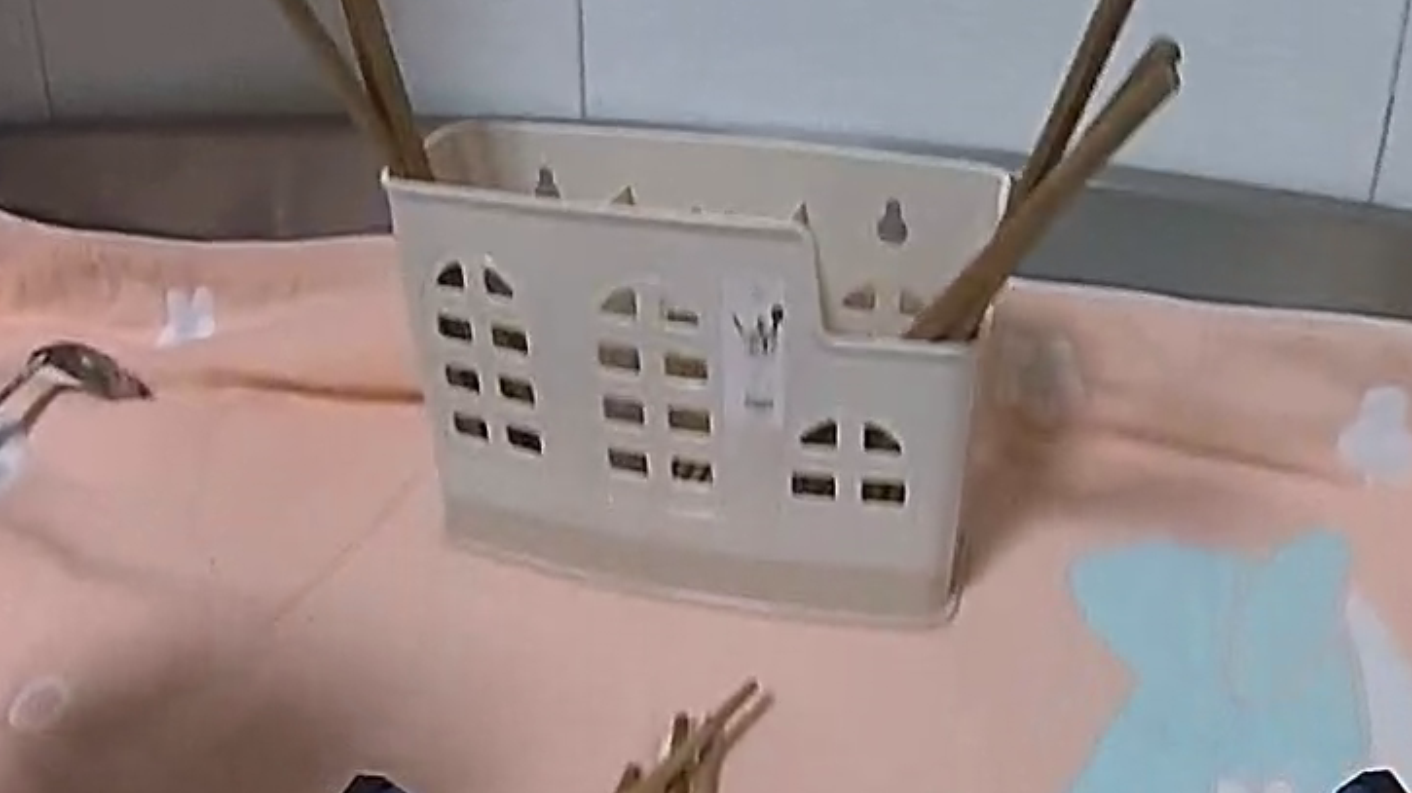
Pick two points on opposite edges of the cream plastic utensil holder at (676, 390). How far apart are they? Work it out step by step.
True size ≈ 15.4 cm
Opposite edges: (653, 587), (703, 136)
Size in the image = √((703 − 653)² + (587 − 136)²) = 454 px
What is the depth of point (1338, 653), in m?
0.399
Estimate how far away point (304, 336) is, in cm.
50.5
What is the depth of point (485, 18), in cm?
47.2
